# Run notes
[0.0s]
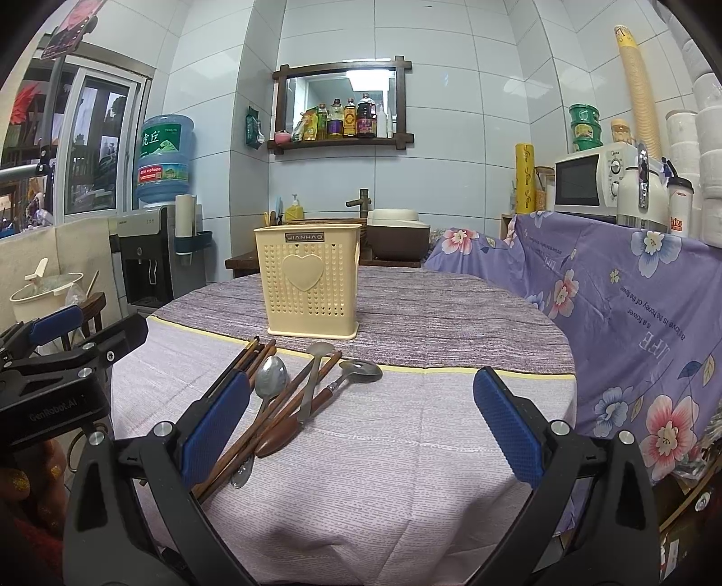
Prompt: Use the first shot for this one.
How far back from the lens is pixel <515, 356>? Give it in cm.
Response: 31.1cm

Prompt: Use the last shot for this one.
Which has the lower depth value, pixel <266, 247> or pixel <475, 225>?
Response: pixel <266, 247>

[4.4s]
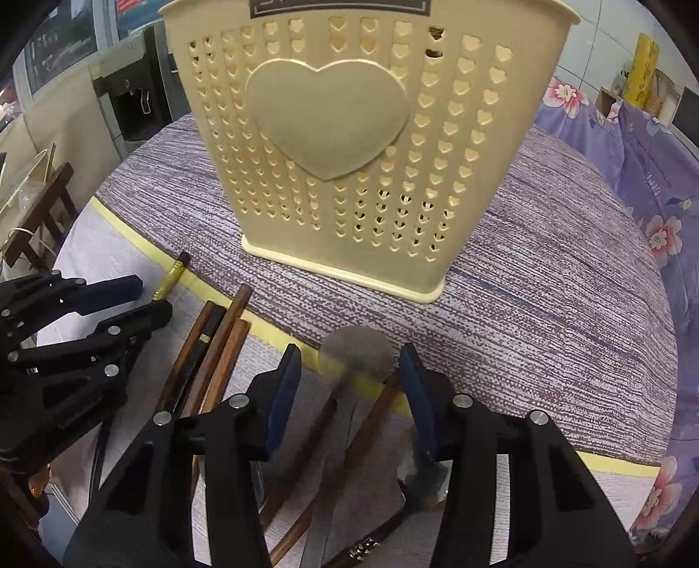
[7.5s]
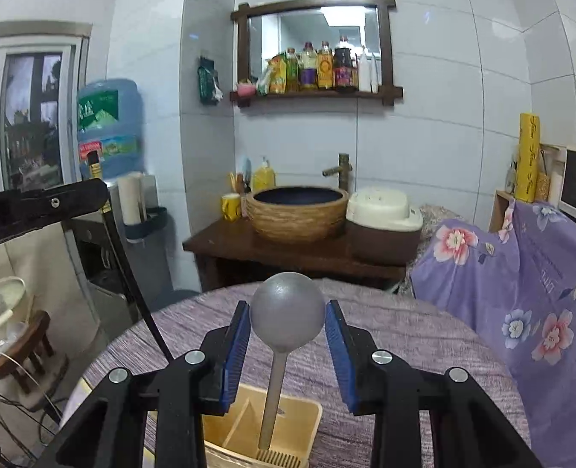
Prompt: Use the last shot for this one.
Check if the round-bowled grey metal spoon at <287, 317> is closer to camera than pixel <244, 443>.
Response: yes

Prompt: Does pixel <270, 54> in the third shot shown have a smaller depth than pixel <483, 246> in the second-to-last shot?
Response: no

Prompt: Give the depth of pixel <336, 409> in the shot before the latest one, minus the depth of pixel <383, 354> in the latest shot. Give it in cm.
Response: 4.3cm

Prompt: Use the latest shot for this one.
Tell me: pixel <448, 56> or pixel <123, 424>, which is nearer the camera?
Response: pixel <123, 424>

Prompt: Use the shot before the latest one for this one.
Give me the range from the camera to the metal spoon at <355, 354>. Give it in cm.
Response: 13.3cm

